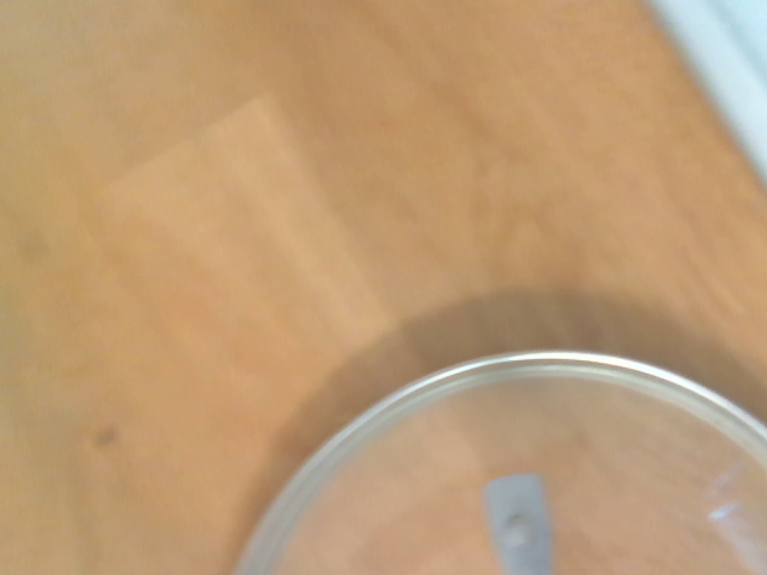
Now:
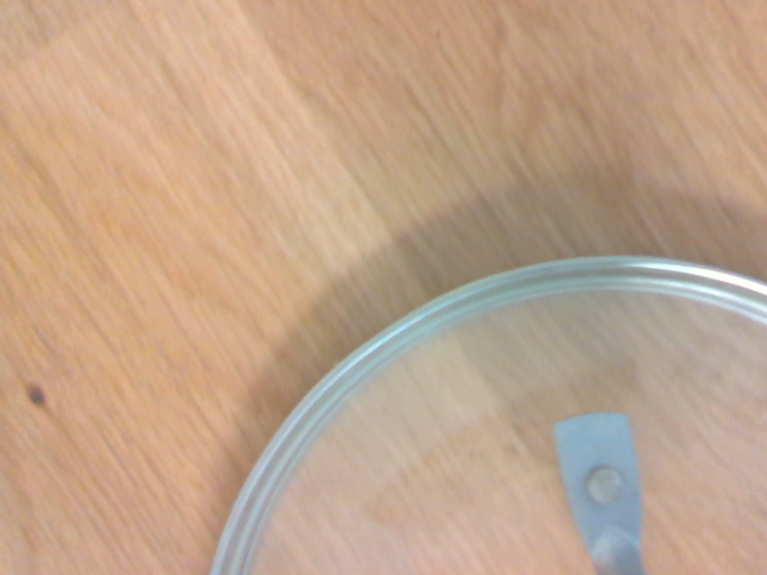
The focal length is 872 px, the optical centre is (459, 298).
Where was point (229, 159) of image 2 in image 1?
[270, 255]
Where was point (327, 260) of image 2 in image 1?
[341, 334]
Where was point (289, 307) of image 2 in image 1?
[309, 371]
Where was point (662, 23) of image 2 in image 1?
[606, 160]
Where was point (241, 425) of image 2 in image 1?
[266, 465]
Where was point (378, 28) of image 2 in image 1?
[388, 159]
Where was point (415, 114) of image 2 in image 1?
[415, 224]
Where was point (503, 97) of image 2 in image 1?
[483, 212]
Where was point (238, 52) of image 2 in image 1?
[281, 176]
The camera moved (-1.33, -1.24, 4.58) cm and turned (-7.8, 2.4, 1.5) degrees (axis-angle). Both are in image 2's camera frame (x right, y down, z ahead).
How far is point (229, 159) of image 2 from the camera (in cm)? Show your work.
Match in image 1: (270, 255)
Lens distortion: small
Corrected for the turn = (270, 255) rotated by (7.8, -2.4, -1.5) degrees = (225, 139)
Disparity in y = 139 - 159 = -20 px
Pixels from centre = 139 - 298 = -159 px
Depth = (focal length * move down - pixels from centre * move ahead) / disparity = (872 * (-1.24) - (-159) * 4.58) / (-20) = (-1081.28 - (-728.22)) / (-20) = -353.06 / (-20) = 17.7 cm
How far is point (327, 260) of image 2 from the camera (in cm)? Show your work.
Match in image 1: (341, 334)
Lens distortion: small
Corrected for the turn = (341, 334) rotated by (7.8, -2.4, -1.5) degrees = (302, 218)
Disparity in y = 218 - 260 = -42 px
Pixels from centre = 218 - 298 = -80 px
Depth = (focal length * move down - pixels from centre * move ahead) / disparity = (872 * (-1.24) - (-80) * 4.58) / (-42) = (-1081.28 - (-366.4)) / (-42) = -714.88 / (-42) = 17.0 cm
